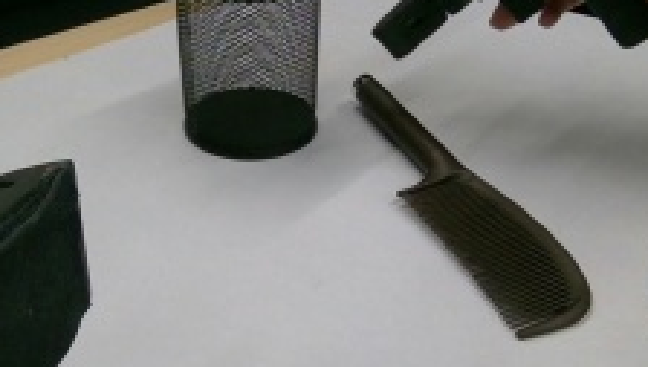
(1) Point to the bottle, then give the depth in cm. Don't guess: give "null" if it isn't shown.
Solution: null
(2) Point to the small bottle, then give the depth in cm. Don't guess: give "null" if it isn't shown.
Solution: null
(3) Distance between the comb at (x=490, y=235) and point (x=30, y=362) please
Reply in plain English. Don't guess: give "null" if it isn't shown.
Solution: From the comb at (x=490, y=235) to point (x=30, y=362) it is 25.9 cm.
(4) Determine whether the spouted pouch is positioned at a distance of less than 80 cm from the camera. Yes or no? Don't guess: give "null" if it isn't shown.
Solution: null
